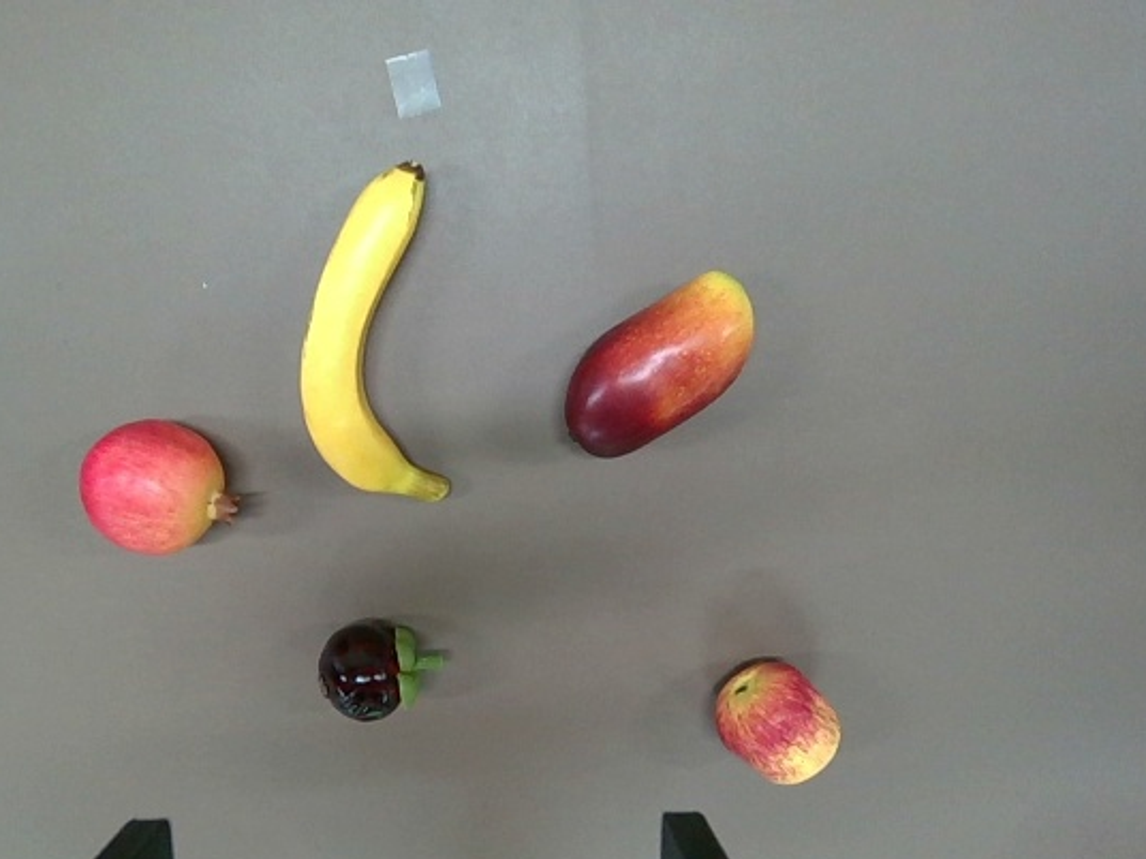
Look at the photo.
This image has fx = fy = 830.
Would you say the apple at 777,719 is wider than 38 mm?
yep

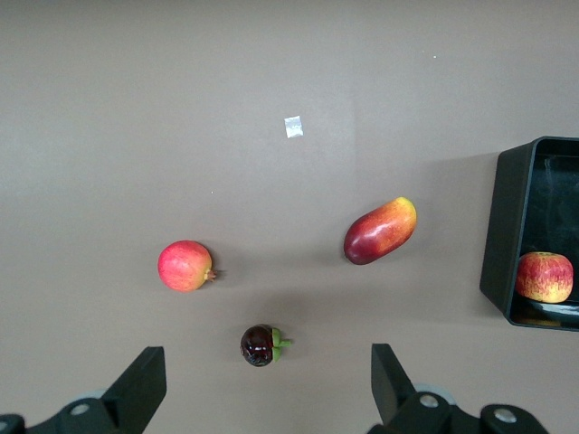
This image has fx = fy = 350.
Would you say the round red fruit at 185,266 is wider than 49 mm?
yep

